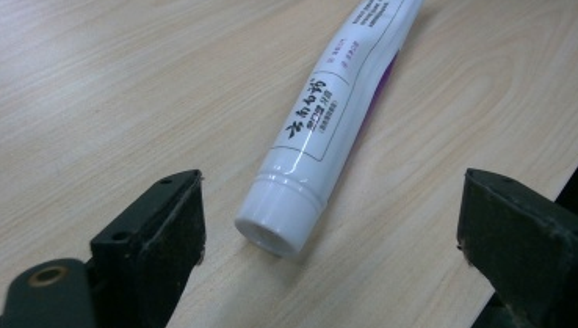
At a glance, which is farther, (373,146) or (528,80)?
(528,80)

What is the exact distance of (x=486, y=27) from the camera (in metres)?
0.220

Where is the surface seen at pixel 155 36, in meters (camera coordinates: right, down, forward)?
(-0.078, -0.075, 0.203)

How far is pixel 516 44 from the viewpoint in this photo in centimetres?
21.2

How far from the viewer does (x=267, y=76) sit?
188mm

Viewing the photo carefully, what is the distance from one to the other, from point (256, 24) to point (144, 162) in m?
0.112

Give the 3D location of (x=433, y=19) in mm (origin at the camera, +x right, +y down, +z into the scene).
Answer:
(97, -97, 222)

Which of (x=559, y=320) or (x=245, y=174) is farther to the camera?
(x=245, y=174)

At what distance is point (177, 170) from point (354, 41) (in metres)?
0.102

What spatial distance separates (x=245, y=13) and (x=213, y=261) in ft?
0.521

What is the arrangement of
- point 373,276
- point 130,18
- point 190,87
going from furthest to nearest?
point 130,18 > point 190,87 > point 373,276

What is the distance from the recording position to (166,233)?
70 millimetres

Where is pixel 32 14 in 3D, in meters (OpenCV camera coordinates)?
(-0.154, -0.089, 0.210)

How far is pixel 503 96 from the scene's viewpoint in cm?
18.6

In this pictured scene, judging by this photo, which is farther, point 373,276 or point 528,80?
point 528,80

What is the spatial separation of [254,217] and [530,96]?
0.175 metres

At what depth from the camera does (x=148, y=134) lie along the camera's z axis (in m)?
0.165

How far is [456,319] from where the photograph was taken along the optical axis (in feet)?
0.405

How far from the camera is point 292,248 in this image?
0.388 ft

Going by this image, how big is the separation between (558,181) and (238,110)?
161 mm

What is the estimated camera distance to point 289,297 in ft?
0.415

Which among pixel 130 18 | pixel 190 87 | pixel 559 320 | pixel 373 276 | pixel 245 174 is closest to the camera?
pixel 559 320

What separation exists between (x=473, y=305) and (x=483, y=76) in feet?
0.437
